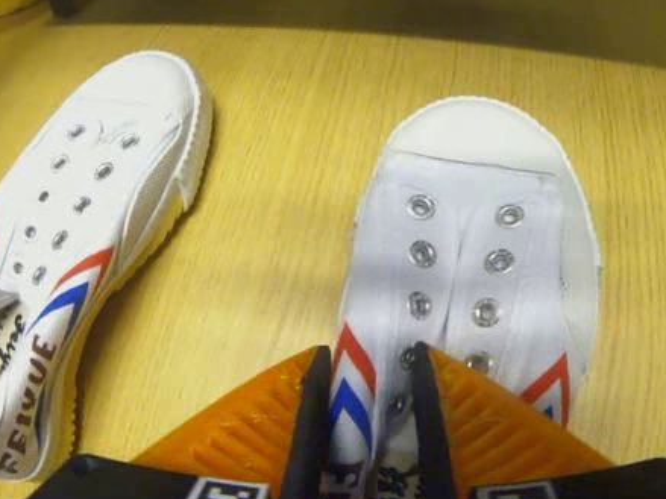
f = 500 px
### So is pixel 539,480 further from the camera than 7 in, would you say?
No.

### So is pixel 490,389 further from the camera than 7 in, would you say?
No.

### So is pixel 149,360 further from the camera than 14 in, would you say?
No.

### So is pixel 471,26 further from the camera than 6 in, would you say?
Yes.

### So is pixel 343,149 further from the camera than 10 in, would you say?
No.

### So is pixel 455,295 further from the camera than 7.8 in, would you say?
No.

